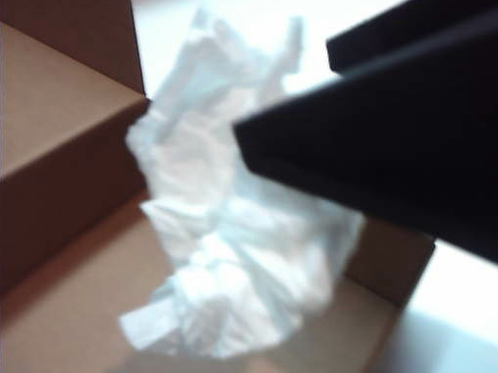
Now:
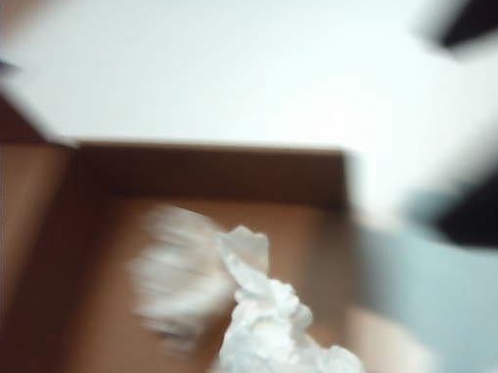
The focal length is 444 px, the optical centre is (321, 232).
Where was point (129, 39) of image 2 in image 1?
[168, 64]
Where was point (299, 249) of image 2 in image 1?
[343, 314]
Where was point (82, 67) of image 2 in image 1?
hidden
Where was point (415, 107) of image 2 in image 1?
hidden
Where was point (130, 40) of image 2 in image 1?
[169, 65]
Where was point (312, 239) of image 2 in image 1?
[359, 306]
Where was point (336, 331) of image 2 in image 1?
out of view
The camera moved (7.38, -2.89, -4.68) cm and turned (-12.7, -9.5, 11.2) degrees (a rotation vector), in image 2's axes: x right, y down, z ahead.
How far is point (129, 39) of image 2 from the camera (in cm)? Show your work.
In image 1: (168, 64)
Lens distortion: small
Corrected for the turn = (168, 64) rotated by (12.7, 9.5, -11.2) degrees = (194, -19)
Parallax in x = 194 - 129 = 65 px
Pixels from centre = 194 - 321 = -127 px
Depth = (focal length · move right - pixels from centre · move ahead) / parallax = (444 · 7.38 - (-127) · (-4.68)) / 65 = (3276.72 - 594.36) / 65 = 2682.36 / 65 = 41.3 cm
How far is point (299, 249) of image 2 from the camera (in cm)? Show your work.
In image 1: (343, 314)
Lens distortion: small
Corrected for the turn = (343, 314) rotated by (12.7, 9.5, -11.2) degrees = (423, 203)
Parallax in x = 423 - 299 = 124 px
Pixels from centre = 423 - 321 = 102 px
Depth = (focal length · move right - pixels from centre · move ahead) / parallax = (444 · 7.38 - 102 · (-4.68)) / 124 = (3276.72 - (-477.36)) / 124 = 3754.08 / 124 = 30.3 cm
